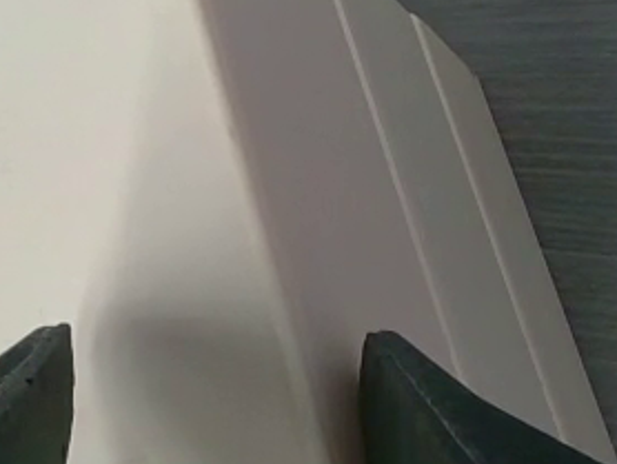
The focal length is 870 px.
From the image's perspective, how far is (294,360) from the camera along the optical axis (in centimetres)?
13.5

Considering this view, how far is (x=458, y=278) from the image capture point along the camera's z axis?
0.225 meters

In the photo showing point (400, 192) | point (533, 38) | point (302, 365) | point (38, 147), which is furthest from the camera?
point (533, 38)

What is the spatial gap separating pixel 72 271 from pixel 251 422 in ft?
0.152

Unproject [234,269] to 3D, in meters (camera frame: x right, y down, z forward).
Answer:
(-0.012, 0.006, 0.141)

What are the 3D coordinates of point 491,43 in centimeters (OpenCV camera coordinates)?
(7.7, -8.0, 37.8)

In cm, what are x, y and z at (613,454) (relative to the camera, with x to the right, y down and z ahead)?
(11.2, 8.2, 33.3)

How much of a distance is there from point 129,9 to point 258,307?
0.061 meters

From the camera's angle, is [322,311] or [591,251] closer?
[322,311]

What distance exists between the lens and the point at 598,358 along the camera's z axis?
0.345 m

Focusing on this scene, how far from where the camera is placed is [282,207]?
5.77 inches

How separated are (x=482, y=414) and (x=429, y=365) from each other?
0.069 feet

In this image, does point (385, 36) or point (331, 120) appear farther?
point (385, 36)

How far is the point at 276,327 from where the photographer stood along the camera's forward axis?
13.6 cm

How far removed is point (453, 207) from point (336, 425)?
124 millimetres

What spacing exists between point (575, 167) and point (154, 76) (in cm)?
24.3

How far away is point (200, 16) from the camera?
15.1cm

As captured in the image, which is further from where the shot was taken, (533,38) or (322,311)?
(533,38)

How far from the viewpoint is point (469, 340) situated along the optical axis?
0.212 m

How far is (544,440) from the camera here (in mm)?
97

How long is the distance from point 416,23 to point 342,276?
0.169m

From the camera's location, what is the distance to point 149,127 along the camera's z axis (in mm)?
153

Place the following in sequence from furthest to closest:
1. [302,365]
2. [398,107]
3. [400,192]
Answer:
[398,107]
[400,192]
[302,365]
